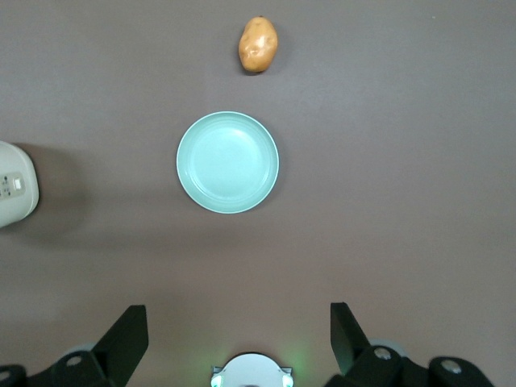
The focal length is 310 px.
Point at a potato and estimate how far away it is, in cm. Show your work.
Location: (259, 40)
Edge pixels: (241, 38), (276, 51)
Apparent span = √((276 - 241)² + (51 - 38)²) = 37 px
Actual span ≈ 6.5 cm
Depth = focal length × actual span / apparent span = 310 × 6.5 / 37 = 54.5 cm
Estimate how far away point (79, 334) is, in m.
0.693
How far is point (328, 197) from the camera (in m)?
0.641
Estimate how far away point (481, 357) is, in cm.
72.0
